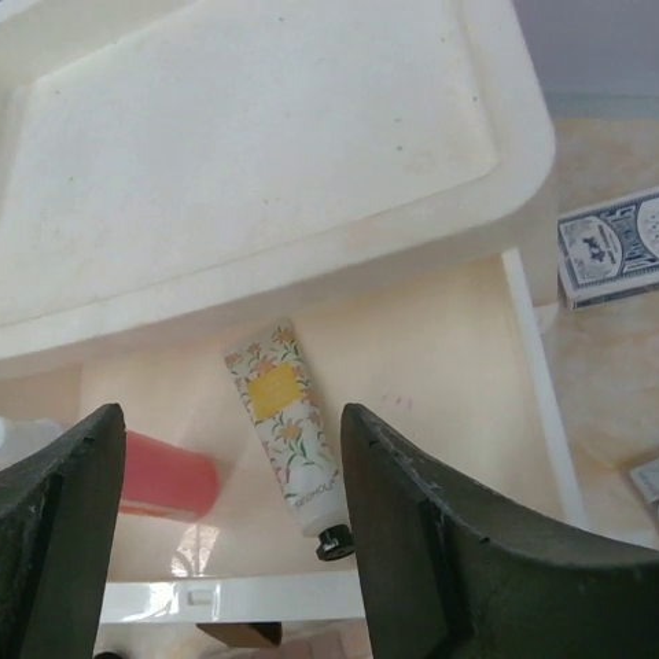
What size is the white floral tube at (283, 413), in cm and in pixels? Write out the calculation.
Real size: about 11.0 cm
Edges: (255, 335), (336, 558)
Size in pixels = sqrt((336 - 255)^2 + (558 - 335)^2) = 237 px
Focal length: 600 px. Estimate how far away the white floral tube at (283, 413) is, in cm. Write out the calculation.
Distance = focal length * real size / size in pixels = 600 * 11.0 / 237 = 27.8 cm
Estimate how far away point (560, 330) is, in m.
0.396
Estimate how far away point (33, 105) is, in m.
0.327
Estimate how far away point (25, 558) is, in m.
0.079
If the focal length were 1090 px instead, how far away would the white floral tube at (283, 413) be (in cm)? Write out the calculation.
Distance = focal length * real size / size in pixels = 1090 * 11.0 / 237 = 50.6 cm
